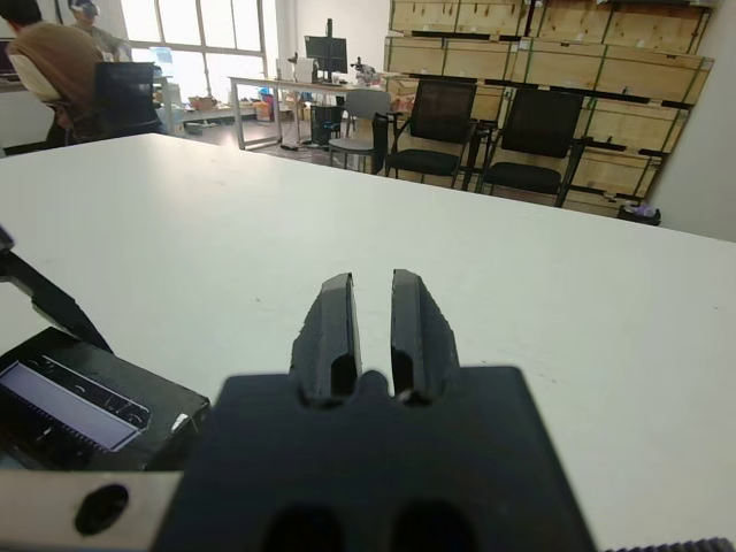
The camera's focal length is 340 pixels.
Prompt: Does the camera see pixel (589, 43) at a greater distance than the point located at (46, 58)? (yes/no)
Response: Yes

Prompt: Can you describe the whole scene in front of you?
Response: My gripper is over a wide, mostly empty white surface in a bright room that looks like a lab or workshop. Beyond it are black chairs, stacked wooden crates and a cluttered desk near the windows. There are people at the upper left.

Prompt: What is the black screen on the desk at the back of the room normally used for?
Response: Displaying a computer's output

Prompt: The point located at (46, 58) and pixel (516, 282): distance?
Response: 96.0 in

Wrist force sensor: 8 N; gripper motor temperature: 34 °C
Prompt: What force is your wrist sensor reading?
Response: My wrist force sensor is reading 8 N.

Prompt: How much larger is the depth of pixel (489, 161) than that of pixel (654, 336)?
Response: 84.7 in

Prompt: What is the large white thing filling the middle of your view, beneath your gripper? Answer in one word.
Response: Table

